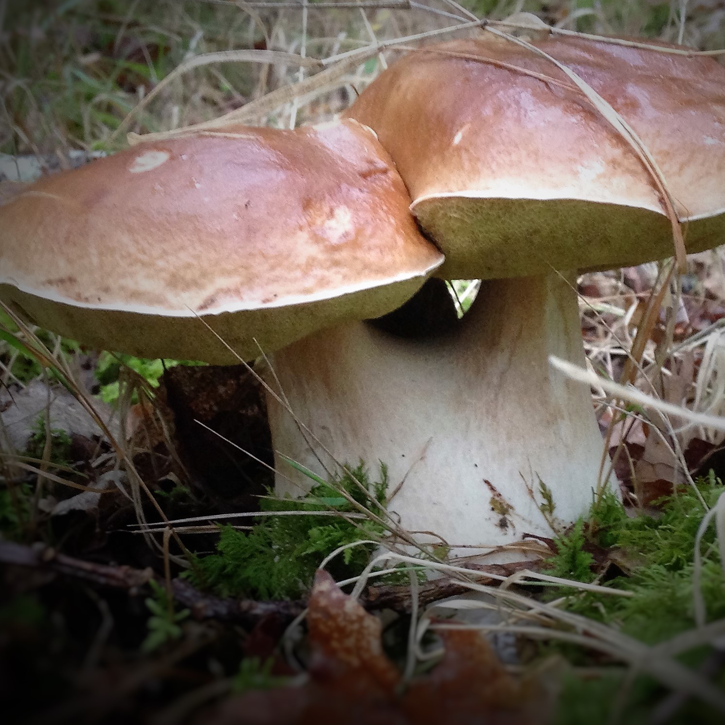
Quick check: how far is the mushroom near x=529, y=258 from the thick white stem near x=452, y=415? 2.0 inches
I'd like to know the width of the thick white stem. 3.2 inches
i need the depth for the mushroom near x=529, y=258 7.4 inches
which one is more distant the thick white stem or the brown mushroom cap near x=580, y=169 the thick white stem
